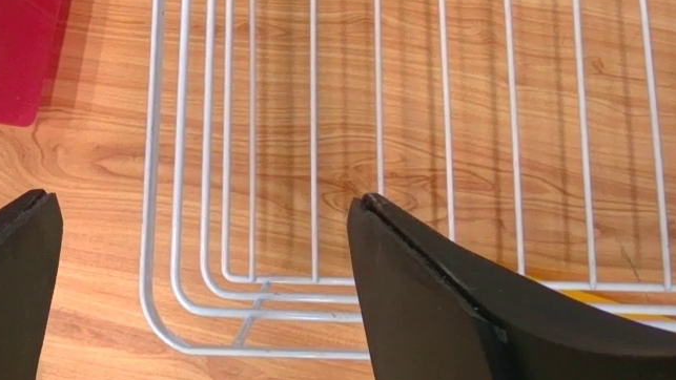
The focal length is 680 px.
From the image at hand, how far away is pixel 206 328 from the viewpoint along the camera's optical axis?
1.163ft

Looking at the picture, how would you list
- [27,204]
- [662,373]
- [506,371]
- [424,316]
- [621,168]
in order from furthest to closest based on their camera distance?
1. [621,168]
2. [27,204]
3. [424,316]
4. [506,371]
5. [662,373]

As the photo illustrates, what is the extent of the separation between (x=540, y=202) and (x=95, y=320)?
0.773 feet

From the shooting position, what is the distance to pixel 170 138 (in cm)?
36.1

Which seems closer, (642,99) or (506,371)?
(506,371)

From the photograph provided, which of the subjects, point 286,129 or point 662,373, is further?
point 286,129

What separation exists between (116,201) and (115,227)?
0.014 metres

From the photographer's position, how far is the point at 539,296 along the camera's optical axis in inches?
3.80

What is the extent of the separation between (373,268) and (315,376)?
0.234m

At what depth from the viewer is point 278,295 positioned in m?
0.347

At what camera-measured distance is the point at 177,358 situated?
1.163 ft

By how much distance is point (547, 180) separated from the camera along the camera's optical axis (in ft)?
1.159

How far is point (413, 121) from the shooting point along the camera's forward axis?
1.171ft

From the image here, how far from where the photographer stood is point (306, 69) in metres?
0.360

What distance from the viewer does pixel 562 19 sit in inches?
14.06

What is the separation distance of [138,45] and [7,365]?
0.285 metres

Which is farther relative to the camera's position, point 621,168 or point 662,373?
point 621,168

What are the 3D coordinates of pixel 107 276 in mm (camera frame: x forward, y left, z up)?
(358, 125, -48)

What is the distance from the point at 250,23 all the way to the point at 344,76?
0.057 meters

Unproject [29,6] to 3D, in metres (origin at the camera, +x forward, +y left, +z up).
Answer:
(0.342, 0.168, 0.100)

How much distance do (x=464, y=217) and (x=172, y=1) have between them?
0.193 metres

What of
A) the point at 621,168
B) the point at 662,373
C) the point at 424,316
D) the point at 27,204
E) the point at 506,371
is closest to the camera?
the point at 662,373

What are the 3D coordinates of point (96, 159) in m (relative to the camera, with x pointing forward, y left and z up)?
(0.361, 0.134, 0.017)
